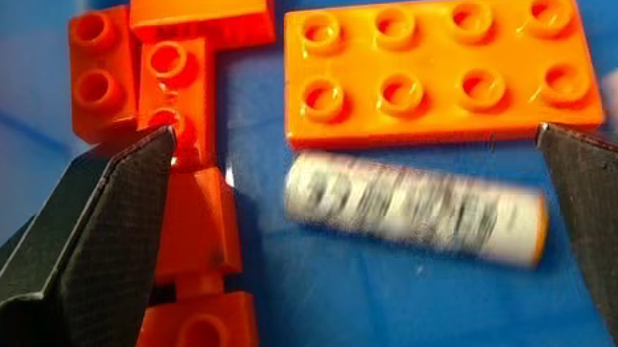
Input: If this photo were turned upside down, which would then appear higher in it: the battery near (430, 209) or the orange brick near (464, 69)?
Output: the battery
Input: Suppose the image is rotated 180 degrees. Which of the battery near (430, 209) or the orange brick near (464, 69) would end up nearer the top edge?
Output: the battery
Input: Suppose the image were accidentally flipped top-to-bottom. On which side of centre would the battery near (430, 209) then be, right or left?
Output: right
